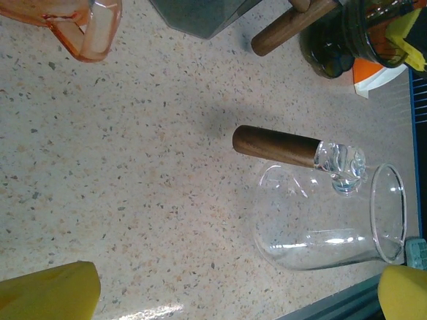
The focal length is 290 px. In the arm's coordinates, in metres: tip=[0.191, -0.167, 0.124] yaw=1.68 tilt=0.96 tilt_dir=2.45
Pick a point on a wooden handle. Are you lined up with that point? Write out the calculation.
Wooden handle: at (277, 145)
Where the gripper would land if it went straight down: (104, 247)
Offset right in the image ≈ 0.088 m
Offset up in the image ≈ 0.069 m
Image right, in the arm's axes = (cos(yaw), sin(yaw)) = (cos(1.68), sin(1.68)) = (-0.109, 0.994)
Image up, in the arm's axes = (-sin(yaw), cos(yaw)) = (-0.994, -0.109)
Move = offset right · image right + offset up · image up = 0.088 · (-0.109, 0.994) + 0.069 · (-0.994, -0.109) = (-0.078, 0.080) m
Target = tip + move = (0.191, -0.167) + (-0.078, 0.080) = (0.113, -0.087) m
Distance to move = √((-0.078)² + 0.080²) = 0.112 m
Lined up (within 0.02 m)? 0.112 ≥ 0.02, so no
